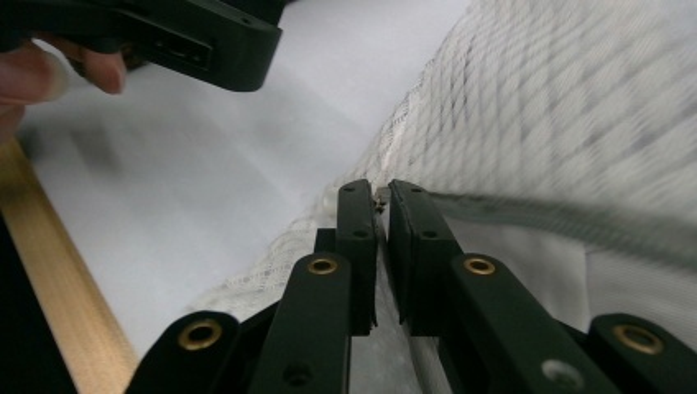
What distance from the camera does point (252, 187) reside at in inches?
6.44

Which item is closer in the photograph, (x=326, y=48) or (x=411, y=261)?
(x=411, y=261)

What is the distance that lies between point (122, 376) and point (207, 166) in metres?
0.09

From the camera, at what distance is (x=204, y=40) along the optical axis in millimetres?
101

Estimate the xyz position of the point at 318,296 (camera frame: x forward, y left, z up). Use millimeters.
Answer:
(62, 5, -17)

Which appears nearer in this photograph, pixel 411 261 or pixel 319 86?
pixel 411 261

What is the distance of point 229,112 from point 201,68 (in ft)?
0.30

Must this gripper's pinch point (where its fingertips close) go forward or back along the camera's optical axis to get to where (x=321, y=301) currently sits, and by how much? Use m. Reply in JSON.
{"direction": "back", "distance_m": 0.052}

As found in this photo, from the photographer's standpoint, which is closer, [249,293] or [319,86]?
[249,293]

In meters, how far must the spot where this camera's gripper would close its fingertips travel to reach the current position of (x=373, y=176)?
0.03

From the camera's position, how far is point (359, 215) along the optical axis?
0.09 meters

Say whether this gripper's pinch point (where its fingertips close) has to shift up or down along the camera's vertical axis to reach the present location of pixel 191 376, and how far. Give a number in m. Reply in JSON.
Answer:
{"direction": "down", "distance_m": 0.018}

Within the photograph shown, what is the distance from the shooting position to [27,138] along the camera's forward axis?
0.604ft

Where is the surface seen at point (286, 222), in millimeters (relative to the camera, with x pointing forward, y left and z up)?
(151, 26, -11)

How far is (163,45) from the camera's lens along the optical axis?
0.327 ft

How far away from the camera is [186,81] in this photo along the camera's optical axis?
20.9 centimetres

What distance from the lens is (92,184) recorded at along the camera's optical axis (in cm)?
16.6

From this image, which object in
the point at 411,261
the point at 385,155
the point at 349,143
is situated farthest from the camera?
the point at 349,143

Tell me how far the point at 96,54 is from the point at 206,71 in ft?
0.15

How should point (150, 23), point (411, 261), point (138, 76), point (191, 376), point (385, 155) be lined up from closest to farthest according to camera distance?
point (191, 376) < point (411, 261) < point (150, 23) < point (385, 155) < point (138, 76)

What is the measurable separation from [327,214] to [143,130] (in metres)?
0.11

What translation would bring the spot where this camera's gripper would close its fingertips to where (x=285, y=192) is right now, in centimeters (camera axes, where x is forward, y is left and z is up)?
(4.9, 3.7, 0.8)

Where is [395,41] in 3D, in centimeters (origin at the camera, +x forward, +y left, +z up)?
(23.0, -3.1, 10.0)

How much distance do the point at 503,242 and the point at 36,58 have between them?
0.16 meters

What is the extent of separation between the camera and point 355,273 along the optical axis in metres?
0.08

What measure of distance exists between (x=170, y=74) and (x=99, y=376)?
16.4 centimetres

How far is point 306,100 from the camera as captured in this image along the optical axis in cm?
19.7
